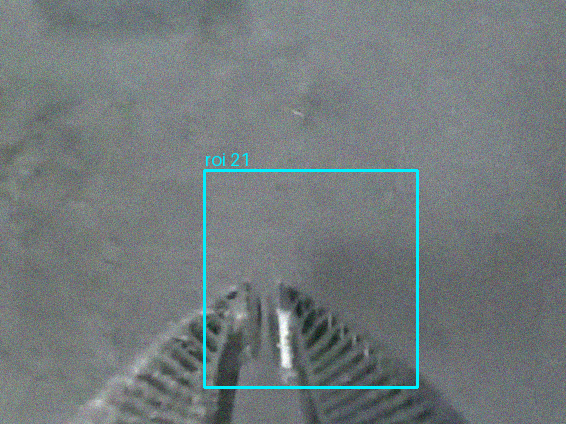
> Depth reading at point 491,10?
roughly 0.143 m
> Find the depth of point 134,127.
roughly 0.141 m
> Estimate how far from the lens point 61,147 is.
roughly 0.141 m
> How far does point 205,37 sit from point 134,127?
roughly 0.029 m
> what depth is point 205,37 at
roughly 0.139 m
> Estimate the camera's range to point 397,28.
roughly 0.142 m
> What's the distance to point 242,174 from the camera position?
roughly 0.145 m
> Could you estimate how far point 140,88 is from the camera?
roughly 0.140 m
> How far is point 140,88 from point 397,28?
roughly 0.068 m
